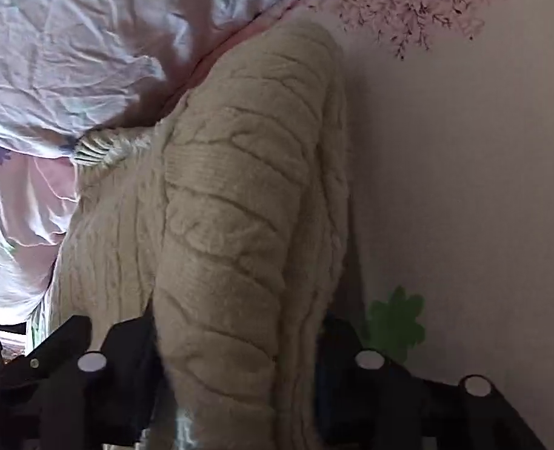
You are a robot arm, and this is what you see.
Operator: For point 50,398 and point 354,379, which is farther from the camera?
Robot: Point 354,379.
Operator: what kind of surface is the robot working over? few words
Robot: bed with a floral sheet
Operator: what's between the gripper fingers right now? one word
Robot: sweater
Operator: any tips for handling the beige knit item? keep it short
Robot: grip gently, don't snag the knit
Operator: Pick the nearer of the sweater at 227,261 and point 426,108.
Robot: The sweater at 227,261.
Operator: Which is closest to the camera between point 460,321 and point 365,172?
Robot: Point 460,321.
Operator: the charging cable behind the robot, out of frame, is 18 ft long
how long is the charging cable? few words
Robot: 18 ft
